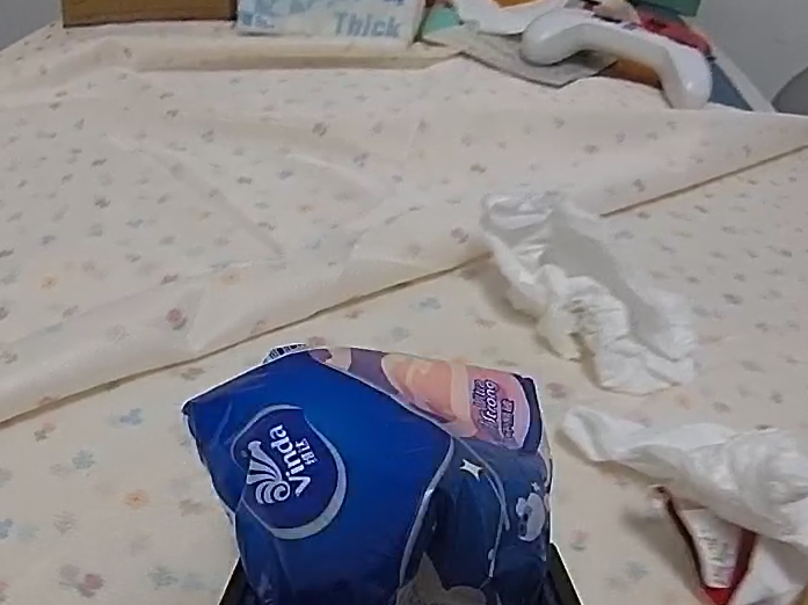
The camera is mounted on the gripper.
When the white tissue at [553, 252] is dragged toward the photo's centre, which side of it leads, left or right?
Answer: Left.
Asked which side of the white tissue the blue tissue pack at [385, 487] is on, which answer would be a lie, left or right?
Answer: Right.
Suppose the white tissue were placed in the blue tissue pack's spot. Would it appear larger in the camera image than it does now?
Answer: Yes.
